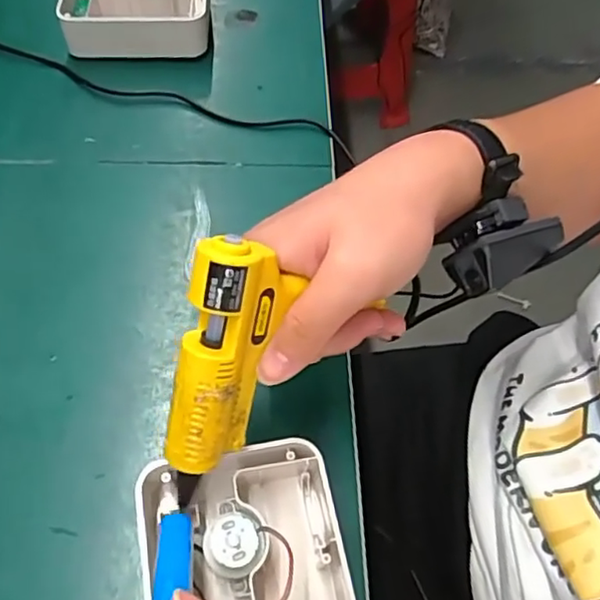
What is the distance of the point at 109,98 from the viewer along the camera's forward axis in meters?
0.50

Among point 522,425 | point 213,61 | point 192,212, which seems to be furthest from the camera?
point 213,61

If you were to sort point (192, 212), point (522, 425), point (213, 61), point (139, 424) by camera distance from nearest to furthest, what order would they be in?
point (139, 424) → point (522, 425) → point (192, 212) → point (213, 61)

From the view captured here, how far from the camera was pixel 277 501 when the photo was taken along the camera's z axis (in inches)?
13.68

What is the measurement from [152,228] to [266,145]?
120 mm

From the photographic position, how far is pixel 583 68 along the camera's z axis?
1.66 metres

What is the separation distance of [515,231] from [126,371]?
0.807 ft

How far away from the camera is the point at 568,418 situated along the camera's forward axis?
1.319 ft

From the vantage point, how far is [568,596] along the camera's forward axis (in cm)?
36.5

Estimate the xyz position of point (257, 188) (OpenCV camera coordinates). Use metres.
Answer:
(-0.036, -0.089, 0.479)

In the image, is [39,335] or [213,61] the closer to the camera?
[39,335]

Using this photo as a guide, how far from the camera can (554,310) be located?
0.53m

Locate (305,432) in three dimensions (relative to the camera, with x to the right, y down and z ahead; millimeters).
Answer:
(1, 83, 388)

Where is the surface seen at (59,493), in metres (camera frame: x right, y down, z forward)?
(-0.140, 0.111, 0.343)

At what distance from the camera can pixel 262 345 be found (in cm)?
29.3

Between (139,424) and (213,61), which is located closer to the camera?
(139,424)

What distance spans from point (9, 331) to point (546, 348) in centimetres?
38.1

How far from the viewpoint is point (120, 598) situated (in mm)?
323

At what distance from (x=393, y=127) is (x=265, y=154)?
3.686 feet

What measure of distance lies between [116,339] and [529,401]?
279mm

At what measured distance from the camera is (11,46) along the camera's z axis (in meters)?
0.52

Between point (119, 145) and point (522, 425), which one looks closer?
point (522, 425)

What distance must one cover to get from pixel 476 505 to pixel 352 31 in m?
1.49
